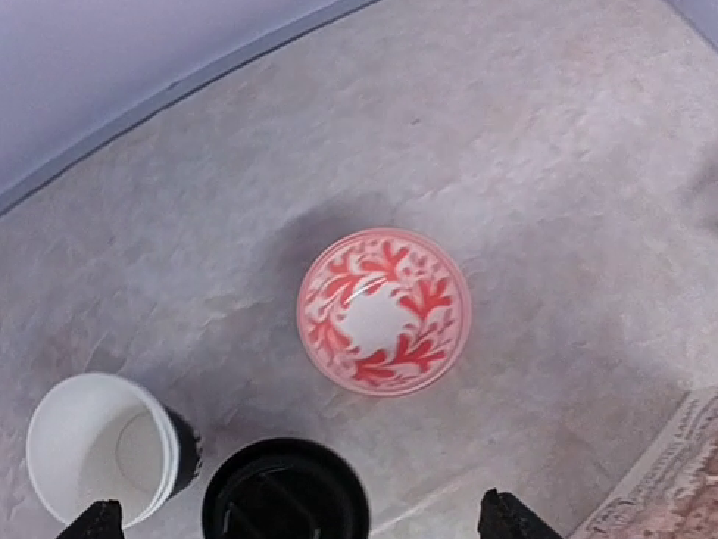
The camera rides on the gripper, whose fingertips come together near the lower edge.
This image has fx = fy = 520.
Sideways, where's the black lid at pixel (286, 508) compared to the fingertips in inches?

Left by 0.2 inches

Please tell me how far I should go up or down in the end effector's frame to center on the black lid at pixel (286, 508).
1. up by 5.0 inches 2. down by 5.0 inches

2

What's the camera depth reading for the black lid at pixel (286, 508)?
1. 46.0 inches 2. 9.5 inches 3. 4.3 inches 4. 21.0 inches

2

